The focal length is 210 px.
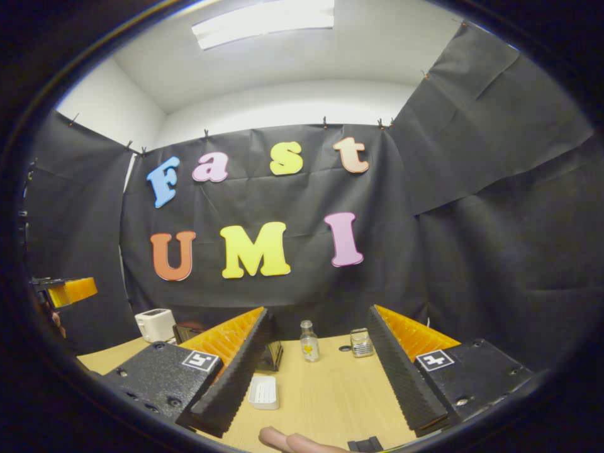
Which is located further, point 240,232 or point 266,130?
point 266,130

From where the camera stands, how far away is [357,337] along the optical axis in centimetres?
62.6

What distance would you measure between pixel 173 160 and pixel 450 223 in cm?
160.4

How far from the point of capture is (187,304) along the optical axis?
908 millimetres

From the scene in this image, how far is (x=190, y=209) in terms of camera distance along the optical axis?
1029 mm

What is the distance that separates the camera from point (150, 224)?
0.986 metres

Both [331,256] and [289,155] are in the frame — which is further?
[289,155]

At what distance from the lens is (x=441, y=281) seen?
2.443 feet

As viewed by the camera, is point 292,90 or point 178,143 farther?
point 292,90

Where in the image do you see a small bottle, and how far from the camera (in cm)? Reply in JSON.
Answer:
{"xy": [308, 341], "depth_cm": 58.5}

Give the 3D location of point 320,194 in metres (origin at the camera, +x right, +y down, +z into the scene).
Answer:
(0.100, -0.200, 1.084)

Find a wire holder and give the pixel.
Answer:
[360, 343]

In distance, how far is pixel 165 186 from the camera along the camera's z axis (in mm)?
1020

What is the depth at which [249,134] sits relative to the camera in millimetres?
1198

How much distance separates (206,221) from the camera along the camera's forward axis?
1039 mm

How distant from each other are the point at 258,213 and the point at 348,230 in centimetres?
48.8

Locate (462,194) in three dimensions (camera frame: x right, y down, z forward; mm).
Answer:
(633, -149, 605)

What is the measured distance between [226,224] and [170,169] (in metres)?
0.593

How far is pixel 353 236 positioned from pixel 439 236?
0.437 m
